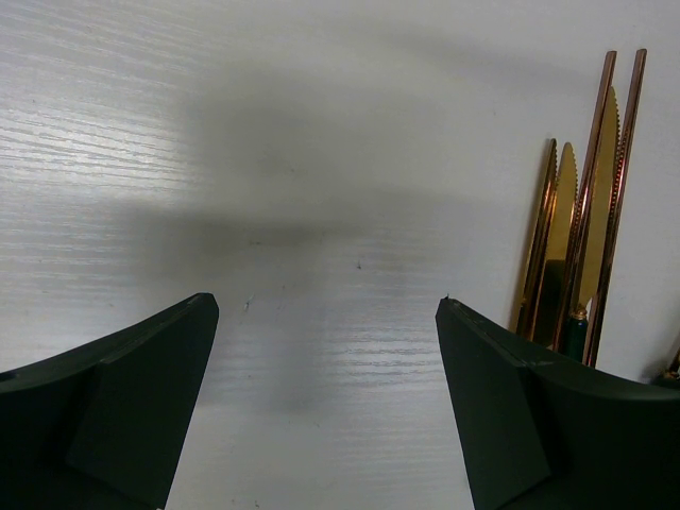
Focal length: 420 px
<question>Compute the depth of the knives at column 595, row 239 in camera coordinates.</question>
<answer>216 mm</answer>
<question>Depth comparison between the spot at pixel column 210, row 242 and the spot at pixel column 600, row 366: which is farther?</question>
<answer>The spot at pixel column 600, row 366</answer>
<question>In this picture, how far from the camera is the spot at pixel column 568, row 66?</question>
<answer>189 mm</answer>
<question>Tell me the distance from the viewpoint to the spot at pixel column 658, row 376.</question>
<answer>257 mm</answer>
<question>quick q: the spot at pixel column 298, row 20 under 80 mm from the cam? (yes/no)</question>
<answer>No</answer>
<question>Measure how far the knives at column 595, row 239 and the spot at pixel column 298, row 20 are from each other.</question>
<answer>179 mm</answer>
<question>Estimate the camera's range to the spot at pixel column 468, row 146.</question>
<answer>184 mm</answer>
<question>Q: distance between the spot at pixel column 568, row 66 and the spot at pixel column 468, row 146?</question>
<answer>61 mm</answer>
